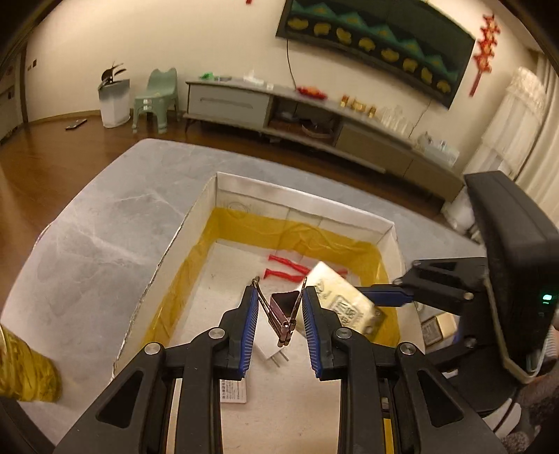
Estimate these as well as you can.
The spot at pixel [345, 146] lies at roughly 1.37 m from the camera.
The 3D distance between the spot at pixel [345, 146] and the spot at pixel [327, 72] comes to 0.60 m.
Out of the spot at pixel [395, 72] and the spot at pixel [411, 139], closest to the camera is the spot at pixel [395, 72].
